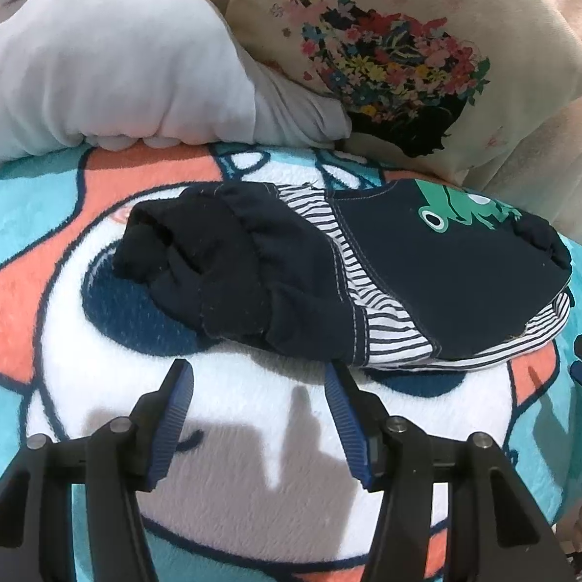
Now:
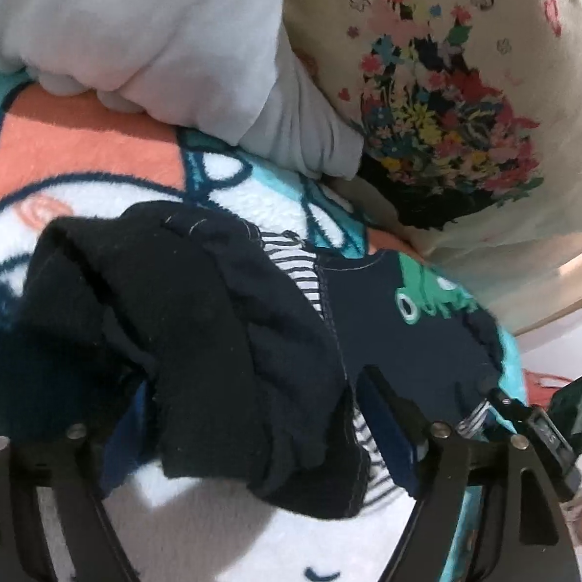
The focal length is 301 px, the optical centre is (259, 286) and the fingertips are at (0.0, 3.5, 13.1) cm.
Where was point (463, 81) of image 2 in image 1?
[370, 24]
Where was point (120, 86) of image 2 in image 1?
[156, 130]
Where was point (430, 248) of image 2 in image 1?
[455, 173]
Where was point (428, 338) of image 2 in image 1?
[472, 248]
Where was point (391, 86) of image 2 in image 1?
[329, 54]
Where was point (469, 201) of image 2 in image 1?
[444, 112]
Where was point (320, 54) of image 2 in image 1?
[277, 57]
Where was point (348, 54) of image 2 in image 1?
[292, 48]
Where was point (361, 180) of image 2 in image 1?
[360, 134]
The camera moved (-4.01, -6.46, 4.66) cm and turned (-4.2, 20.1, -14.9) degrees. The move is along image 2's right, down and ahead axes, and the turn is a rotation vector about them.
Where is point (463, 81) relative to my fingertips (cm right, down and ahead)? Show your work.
Match in image 1: (370, 24)
Lens distortion: large, but it has little effect on this depth
With the camera's turn undone = (370, 24) rotated by (4.2, -20.1, 14.9) degrees = (327, 36)
Disparity in x = 327 − 463 = -136 px
Pixels from centre = 327 − 259 = 68 px
Depth = (focal length × move right − pixels from centre × move ahead) ÷ disparity = (301 × (-4.01) − 68 × 4.66) ÷ (-136) = (-1207.01 − 316.88) ÷ (-136) = -1523.89 ÷ (-136) = 11.2 cm
Right of the camera ≈ 11.7 cm
Down from the camera ≈ -11.8 cm
Offset = (right, down, depth) − fingertips = (11.7, -11.8, 11.2) − (0.0, 3.5, 13.1) = (11.7, -15.3, -1.9) cm
Between the fingers? no
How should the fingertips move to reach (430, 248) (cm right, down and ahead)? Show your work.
Match in image 1: (455, 173)
Lens distortion: too large to triangulate
Depth ≈ 29.0 cm
Right of the camera ≈ 18.8 cm
Down from the camera ≈ -4.1 cm
Offset = (right, down, depth) − fingertips = (18.8, -4.1, 29.0) − (0.0, 3.5, 13.1) = (18.8, -7.6, 15.9) cm
Between the fingers? no
